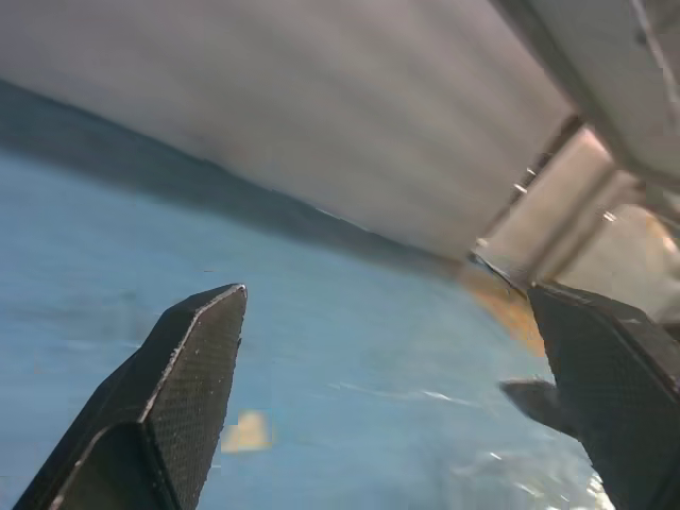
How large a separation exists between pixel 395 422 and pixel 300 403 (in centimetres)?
8.1

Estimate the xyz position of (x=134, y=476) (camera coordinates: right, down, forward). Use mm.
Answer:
(-30, 32, 61)

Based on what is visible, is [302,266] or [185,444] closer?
[185,444]

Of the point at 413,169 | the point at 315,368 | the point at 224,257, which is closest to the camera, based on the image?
the point at 315,368

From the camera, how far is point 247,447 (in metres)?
0.219

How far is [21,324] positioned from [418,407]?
0.275m

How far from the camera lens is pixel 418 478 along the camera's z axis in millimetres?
268

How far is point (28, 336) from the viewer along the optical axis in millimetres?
207

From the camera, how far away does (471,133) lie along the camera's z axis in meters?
0.783

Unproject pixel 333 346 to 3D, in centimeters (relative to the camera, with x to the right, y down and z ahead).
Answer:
(-0.7, 7.5, 35.4)

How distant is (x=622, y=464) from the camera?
0.073 meters

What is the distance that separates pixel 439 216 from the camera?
34.28 inches

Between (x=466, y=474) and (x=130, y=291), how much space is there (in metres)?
0.267

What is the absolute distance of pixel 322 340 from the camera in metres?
0.356

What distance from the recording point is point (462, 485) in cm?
28.4

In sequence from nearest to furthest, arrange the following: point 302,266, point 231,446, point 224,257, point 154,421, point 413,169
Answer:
1. point 154,421
2. point 231,446
3. point 224,257
4. point 302,266
5. point 413,169

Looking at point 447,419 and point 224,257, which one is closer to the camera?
point 447,419

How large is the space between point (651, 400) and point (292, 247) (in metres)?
0.459

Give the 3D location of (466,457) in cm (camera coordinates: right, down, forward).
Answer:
(9.5, 15.1, 31.4)

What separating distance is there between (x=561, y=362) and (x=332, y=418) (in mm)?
208

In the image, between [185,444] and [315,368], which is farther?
[315,368]

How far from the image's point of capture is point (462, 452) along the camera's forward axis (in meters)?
0.319

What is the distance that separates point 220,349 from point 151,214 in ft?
1.129
